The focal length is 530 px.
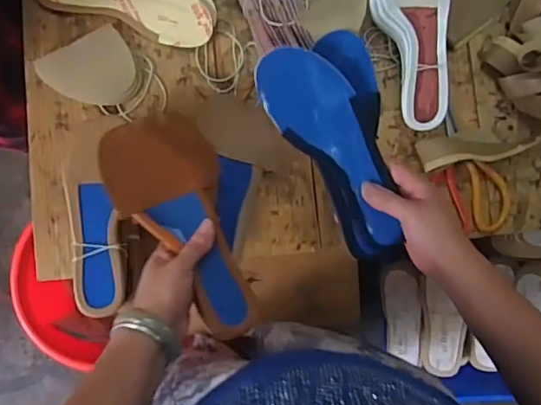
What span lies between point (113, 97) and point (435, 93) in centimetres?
41.9

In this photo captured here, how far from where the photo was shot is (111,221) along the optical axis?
0.599m

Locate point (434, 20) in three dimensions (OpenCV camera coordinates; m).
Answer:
(0.210, -0.234, 0.669)

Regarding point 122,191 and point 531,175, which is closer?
point 122,191

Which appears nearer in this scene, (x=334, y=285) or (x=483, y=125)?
(x=483, y=125)

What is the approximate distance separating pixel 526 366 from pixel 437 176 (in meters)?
0.328

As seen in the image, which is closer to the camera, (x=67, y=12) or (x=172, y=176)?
(x=172, y=176)

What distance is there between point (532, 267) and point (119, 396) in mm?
980

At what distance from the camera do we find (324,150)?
20.41 inches

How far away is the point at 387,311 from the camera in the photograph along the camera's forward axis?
1224mm

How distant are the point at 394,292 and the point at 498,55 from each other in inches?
25.31

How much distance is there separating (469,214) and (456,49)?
0.233 metres

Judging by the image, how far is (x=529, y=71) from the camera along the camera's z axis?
2.292 ft

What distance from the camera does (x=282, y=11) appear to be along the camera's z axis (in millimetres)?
664

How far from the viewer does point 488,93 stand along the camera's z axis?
0.736 meters

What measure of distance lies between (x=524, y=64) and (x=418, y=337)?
696 millimetres

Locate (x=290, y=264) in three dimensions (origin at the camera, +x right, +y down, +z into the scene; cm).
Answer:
(3.4, 10.8, 92.6)

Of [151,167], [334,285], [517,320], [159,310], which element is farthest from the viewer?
[334,285]

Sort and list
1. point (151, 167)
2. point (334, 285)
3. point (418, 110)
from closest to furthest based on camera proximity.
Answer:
1. point (151, 167)
2. point (418, 110)
3. point (334, 285)

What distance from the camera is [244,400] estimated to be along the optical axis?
15.32 inches

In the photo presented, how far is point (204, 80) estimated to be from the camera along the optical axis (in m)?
0.712

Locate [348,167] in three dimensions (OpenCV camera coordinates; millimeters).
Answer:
(78, -35, 526)

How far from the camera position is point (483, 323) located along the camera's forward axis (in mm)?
474
